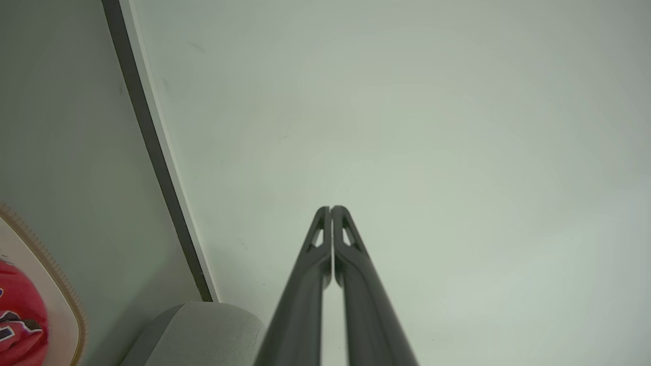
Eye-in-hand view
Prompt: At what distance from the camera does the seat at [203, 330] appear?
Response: 0.591 m

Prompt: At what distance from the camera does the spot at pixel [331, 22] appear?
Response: 0.505 m

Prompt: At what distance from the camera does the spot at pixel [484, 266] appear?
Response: 0.826 m

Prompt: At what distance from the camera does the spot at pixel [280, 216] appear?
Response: 0.751 m

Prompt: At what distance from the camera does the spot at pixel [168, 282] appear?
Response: 0.751 m

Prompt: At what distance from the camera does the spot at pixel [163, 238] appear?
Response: 0.727 m

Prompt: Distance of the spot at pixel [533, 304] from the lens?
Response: 0.917 m

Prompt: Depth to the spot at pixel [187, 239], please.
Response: 0.800 m

